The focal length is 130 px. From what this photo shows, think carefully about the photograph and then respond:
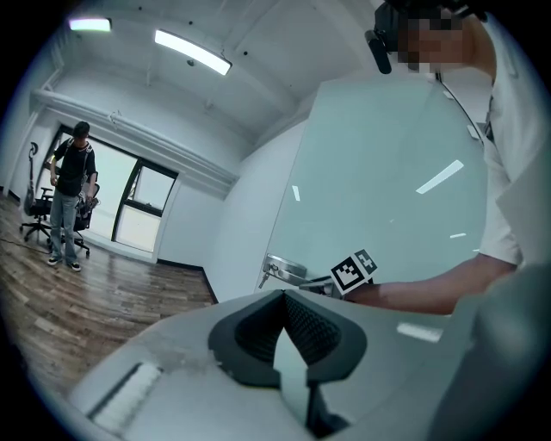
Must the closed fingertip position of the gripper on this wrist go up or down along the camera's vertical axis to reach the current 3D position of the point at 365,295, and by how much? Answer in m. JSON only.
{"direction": "down", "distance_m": 0.093}

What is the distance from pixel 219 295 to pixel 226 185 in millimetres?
2100

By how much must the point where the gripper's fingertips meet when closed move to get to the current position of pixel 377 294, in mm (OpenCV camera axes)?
(183, 86, 88)

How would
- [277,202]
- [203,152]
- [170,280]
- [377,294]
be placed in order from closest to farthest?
[377,294]
[277,202]
[170,280]
[203,152]

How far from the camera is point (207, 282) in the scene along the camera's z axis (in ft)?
6.564

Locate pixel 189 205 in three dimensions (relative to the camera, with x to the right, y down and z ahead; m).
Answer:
(-1.724, -0.328, 2.219)

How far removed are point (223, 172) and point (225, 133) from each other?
0.984m

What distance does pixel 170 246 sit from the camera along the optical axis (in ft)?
6.683

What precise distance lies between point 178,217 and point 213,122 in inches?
80.21

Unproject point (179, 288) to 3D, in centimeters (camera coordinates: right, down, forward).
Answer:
(-147.1, 97.4, 152.8)

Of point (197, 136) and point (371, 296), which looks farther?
point (197, 136)

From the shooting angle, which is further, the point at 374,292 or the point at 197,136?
the point at 197,136

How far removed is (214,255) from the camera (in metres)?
2.010

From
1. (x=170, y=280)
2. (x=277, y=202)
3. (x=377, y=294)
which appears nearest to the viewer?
(x=377, y=294)

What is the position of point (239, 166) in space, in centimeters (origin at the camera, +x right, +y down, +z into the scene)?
(-84.8, -120.6, 262.2)

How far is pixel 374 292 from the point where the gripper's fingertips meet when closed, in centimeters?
22.0

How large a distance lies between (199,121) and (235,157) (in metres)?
1.052

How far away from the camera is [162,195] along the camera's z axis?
6.610ft

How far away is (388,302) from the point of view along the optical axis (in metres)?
0.177

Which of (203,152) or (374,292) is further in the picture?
(203,152)

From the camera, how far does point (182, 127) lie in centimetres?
178.1

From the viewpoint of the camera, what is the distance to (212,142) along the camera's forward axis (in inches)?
86.84

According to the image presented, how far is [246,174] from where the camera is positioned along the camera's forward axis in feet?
6.702

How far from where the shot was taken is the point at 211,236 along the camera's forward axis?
99.74 inches

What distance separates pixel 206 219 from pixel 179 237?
2.080 feet

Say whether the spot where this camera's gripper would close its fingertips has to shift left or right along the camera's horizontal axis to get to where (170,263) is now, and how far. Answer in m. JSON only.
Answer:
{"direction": "left", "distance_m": 2.101}

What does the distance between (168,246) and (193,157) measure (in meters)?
1.697
